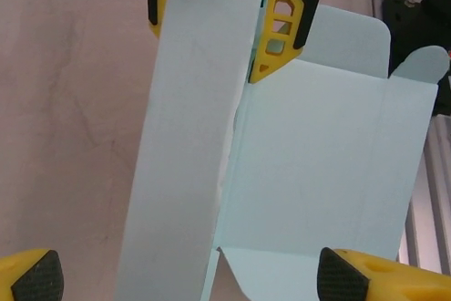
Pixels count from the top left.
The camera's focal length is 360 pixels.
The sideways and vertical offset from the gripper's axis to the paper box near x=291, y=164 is 73 mm to the right and 59 mm down.
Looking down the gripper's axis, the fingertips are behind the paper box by 150 mm.
